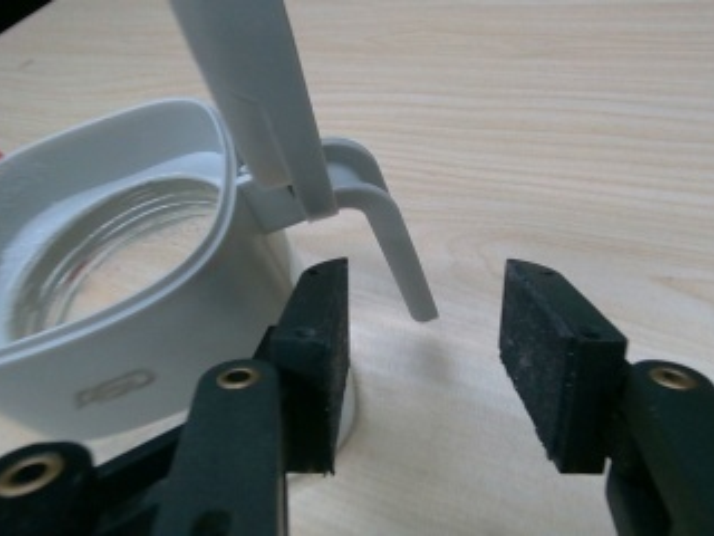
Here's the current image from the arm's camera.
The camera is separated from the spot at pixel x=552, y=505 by 14 centimetres.
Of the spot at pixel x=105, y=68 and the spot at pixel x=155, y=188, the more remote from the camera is the spot at pixel x=105, y=68.
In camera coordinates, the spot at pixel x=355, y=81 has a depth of 32 centimetres.
